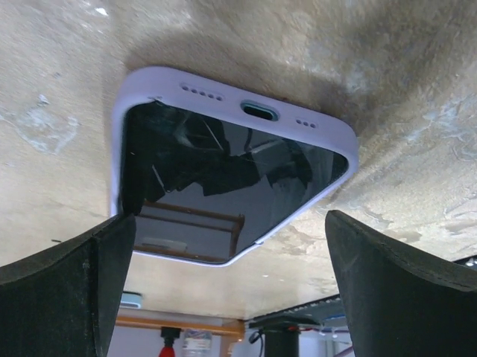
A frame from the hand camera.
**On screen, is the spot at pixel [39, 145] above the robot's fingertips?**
yes

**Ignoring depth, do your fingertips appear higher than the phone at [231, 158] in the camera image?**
no

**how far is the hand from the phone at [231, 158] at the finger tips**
4.9 centimetres

